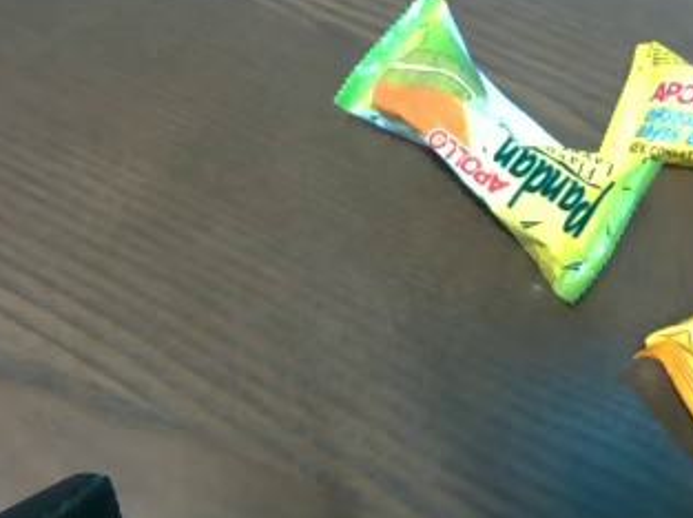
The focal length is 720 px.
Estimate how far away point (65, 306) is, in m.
0.220
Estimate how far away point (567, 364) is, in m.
0.237
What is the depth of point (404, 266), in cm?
24.9
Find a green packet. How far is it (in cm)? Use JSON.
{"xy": [561, 193], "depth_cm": 24.0}
